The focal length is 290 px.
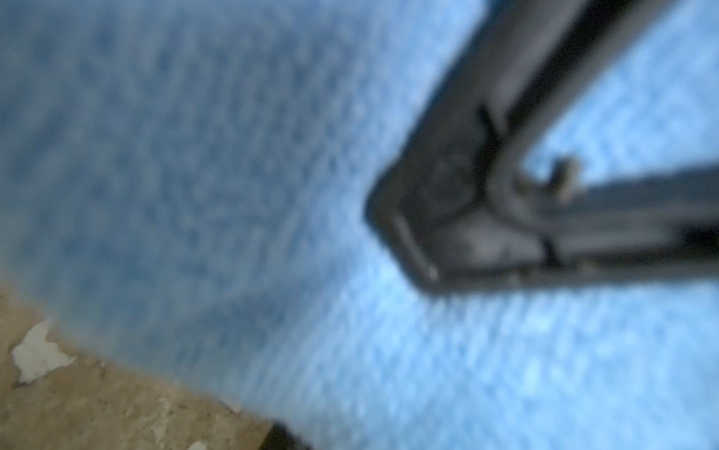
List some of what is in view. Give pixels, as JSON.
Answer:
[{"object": "cloth", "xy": [230, 143]}]

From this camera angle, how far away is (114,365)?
98 millimetres

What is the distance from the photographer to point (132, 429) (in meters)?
0.095

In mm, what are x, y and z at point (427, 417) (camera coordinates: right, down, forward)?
(7, 18, 29)

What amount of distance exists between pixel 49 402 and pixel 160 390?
0.033 meters

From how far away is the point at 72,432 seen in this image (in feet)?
0.309

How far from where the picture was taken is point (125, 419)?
96 mm

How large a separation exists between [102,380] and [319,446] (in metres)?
0.099

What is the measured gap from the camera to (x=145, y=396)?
0.097m

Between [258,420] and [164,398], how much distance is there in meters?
0.031

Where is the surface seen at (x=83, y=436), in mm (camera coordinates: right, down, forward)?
(-86, 62, 94)

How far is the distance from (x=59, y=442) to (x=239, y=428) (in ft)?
0.176

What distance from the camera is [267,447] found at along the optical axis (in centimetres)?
6.4

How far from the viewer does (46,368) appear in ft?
0.317

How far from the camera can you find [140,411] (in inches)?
3.79
